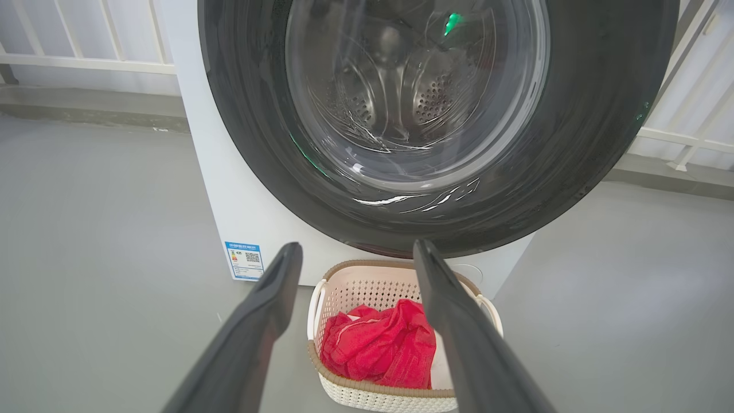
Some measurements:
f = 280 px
Between the point at column 644, row 322 and the point at column 643, row 31, the lens is nearest to the point at column 643, row 31.
In the comparison between the point at column 572, row 298 and the point at column 94, row 87, the closer to the camera is the point at column 572, row 298.
The distance between the lens and the point at column 613, row 111 is 32.9 centimeters.
